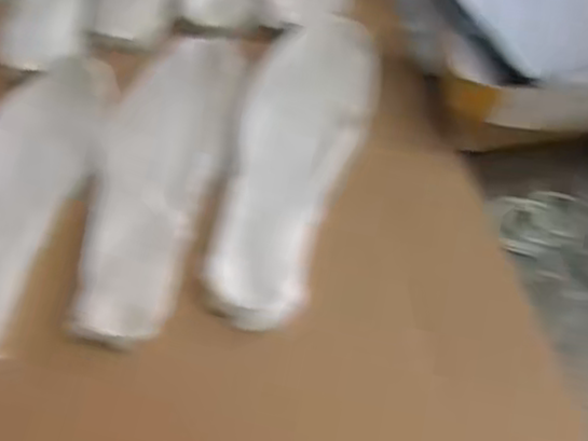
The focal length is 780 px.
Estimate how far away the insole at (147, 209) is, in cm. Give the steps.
Edge pixels: (190, 37), (113, 344)
Real span: about 25.5 cm
Span in pixels = sqrt((190 - 113)^2 + (344 - 37)^2) = 317 px
Distance = focal length * real span / span in pixels = 780 * 25.5 / 317 = 62.7 cm
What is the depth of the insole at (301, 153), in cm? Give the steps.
Edge pixels: (341, 17), (238, 328)
Real span: about 26.8 cm
Span in pixels = sqrt((341 - 238)^2 + (328 - 17)^2) = 328 px
Distance = focal length * real span / span in pixels = 780 * 26.8 / 328 = 63.7 cm
